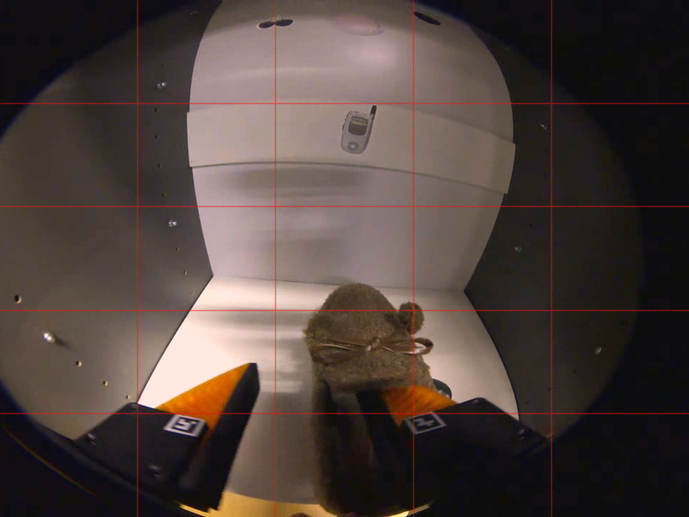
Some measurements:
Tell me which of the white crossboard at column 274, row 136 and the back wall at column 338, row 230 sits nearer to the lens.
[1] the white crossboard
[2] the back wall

[1]

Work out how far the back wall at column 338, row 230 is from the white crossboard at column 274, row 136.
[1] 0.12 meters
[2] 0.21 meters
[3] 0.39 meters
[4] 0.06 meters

[1]

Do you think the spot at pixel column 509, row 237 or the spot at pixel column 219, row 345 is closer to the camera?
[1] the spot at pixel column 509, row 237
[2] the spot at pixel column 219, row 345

[2]

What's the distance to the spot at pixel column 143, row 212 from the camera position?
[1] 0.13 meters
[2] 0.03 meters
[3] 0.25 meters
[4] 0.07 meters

[1]

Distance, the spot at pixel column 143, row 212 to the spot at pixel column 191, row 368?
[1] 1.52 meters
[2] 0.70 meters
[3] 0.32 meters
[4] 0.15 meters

[4]

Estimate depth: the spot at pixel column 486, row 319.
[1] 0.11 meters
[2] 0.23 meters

[2]

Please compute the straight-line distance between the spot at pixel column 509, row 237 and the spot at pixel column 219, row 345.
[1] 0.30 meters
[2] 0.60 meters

[1]

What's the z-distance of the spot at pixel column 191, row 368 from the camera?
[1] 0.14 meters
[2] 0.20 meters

[1]

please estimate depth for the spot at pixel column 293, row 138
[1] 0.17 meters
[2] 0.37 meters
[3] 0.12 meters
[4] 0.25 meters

[1]

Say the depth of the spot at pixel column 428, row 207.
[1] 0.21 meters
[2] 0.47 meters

[1]

